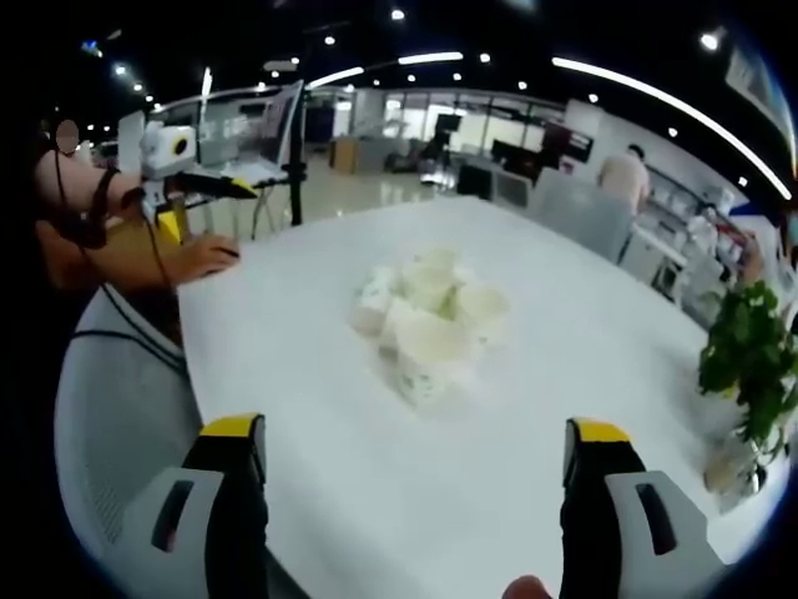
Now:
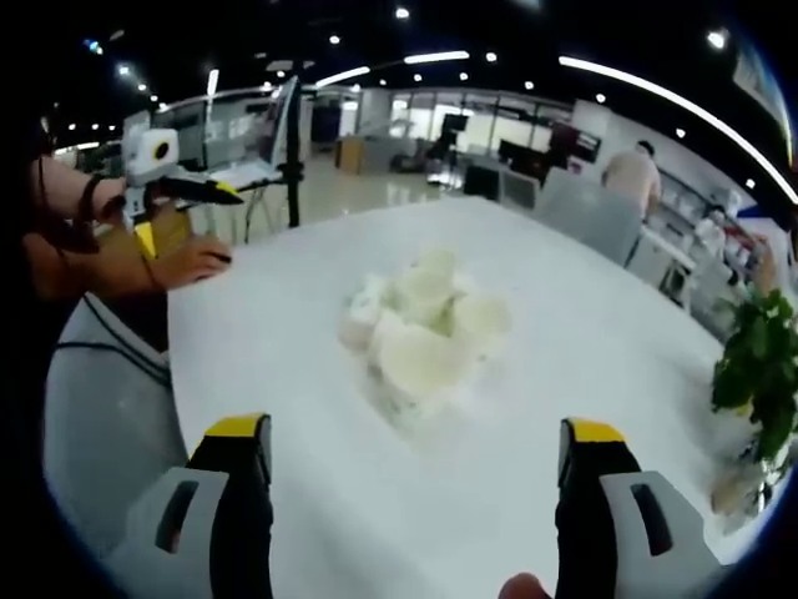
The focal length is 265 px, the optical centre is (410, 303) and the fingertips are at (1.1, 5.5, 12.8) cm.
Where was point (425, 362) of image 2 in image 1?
[435, 340]
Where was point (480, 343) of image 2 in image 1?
[481, 326]
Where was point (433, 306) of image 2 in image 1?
[437, 294]
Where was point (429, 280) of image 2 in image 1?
[431, 272]
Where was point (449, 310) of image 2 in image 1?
[452, 297]
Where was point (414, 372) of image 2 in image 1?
[426, 348]
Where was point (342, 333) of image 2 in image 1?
[353, 321]
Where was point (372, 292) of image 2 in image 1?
[381, 283]
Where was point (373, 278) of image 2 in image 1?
[381, 270]
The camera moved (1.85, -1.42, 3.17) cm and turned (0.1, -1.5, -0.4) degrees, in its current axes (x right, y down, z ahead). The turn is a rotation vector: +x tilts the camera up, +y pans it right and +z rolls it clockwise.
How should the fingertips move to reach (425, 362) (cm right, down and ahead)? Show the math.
In image 1: (435, 340)
Lens distortion: too large to triangulate
Estimated depth: about 23.1 cm
Right of the camera: about 1.3 cm
Down from the camera: about 5.3 cm
Offset = (right, down, depth) - fingertips = (1.3, 5.3, 23.1) - (1.1, 5.5, 12.8) = (0.2, -0.2, 10.3) cm
Would the fingertips close on that exact spot? no
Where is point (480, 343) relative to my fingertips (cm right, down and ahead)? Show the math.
In image 1: (481, 326)
Lens distortion: too large to triangulate
Estimated depth: about 27.9 cm
Right of the camera: about 7.6 cm
Down from the camera: about 4.4 cm
Offset = (right, down, depth) - fingertips = (7.6, 4.4, 27.9) - (1.1, 5.5, 12.8) = (6.5, -1.1, 15.1) cm
Would the fingertips close on that exact spot? no
